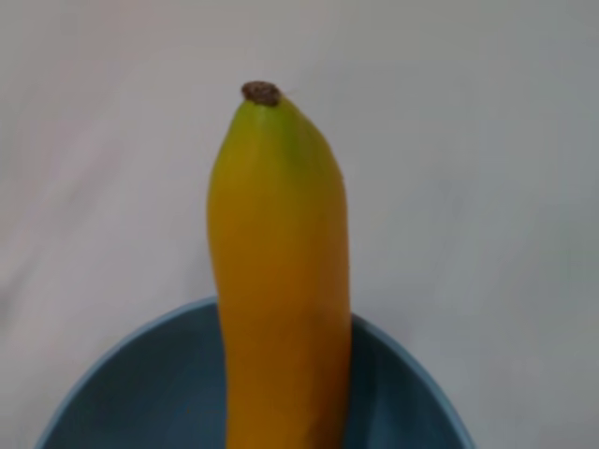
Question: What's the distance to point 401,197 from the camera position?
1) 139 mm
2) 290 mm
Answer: 2) 290 mm

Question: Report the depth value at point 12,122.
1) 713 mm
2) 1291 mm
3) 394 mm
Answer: 3) 394 mm

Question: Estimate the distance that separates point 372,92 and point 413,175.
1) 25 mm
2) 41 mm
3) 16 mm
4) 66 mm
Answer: 4) 66 mm

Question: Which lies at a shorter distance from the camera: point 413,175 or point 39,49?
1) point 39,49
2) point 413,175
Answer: 2) point 413,175

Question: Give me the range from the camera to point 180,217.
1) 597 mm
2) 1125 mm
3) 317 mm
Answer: 3) 317 mm

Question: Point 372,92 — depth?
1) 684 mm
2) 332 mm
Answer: 2) 332 mm

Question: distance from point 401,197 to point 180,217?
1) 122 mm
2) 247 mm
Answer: 1) 122 mm

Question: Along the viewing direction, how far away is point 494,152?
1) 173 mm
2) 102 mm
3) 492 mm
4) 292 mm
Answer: 4) 292 mm

